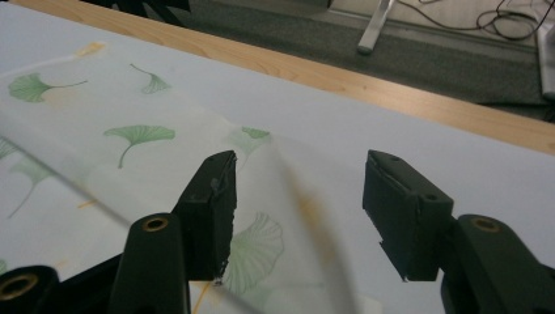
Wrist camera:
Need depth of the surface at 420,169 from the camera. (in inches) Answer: 9.3 inches, roughly.
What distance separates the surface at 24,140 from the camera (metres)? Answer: Depth: 0.254 metres.
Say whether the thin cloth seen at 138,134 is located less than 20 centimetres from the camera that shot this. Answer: Nope
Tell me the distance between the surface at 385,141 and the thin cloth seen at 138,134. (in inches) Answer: They're about 8.8 inches apart.
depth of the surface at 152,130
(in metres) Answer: The depth is 0.261 metres.
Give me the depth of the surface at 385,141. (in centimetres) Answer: Depth: 25.2 centimetres.
